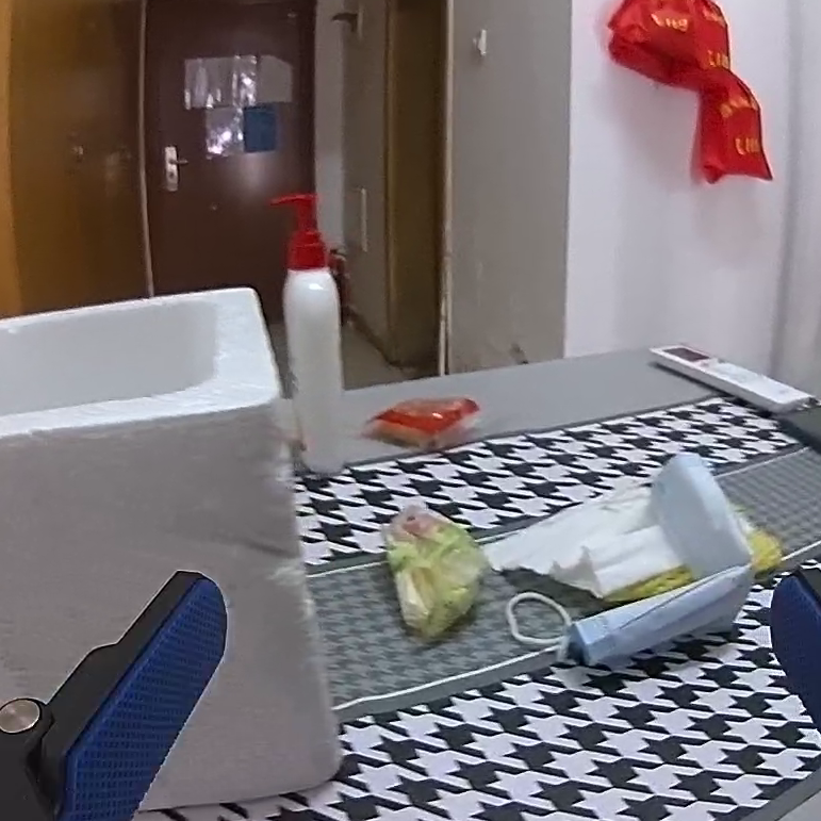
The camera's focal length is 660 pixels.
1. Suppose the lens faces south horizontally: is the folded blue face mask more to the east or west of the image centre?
West.
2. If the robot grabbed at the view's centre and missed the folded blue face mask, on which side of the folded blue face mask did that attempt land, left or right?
Left.
